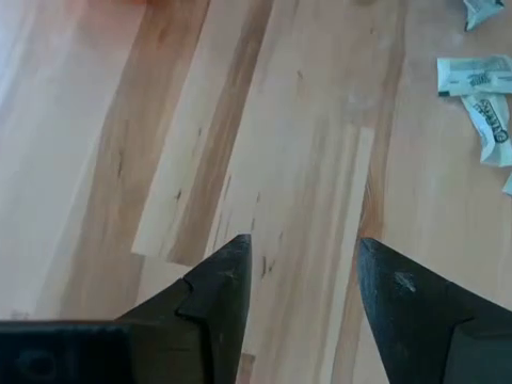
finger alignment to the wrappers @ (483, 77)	right by 12.8 cm / up by 5.1 cm
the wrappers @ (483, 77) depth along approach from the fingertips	14.9 cm
